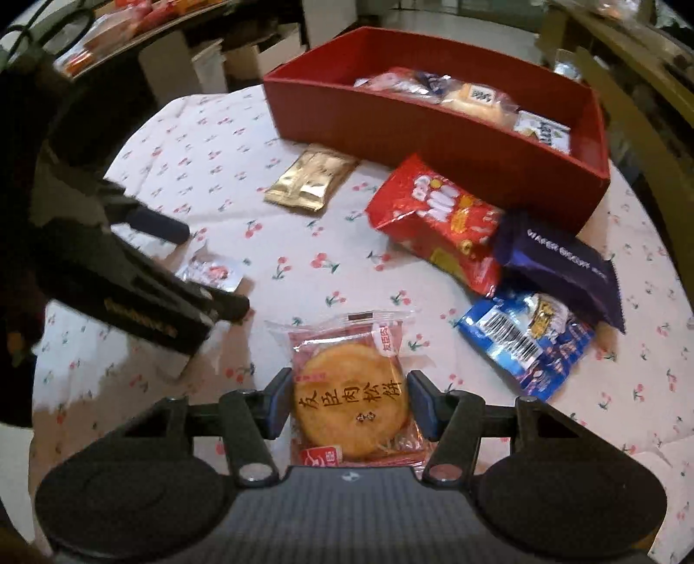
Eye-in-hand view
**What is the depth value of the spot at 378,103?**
Depth: 202 millimetres.

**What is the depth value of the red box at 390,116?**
Depth: 208 millimetres.

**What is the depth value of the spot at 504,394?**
Depth: 164 millimetres.

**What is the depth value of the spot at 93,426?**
Depth: 165 millimetres.

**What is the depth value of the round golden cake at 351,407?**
Depth: 126 millimetres.

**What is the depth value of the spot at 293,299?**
Depth: 204 millimetres.

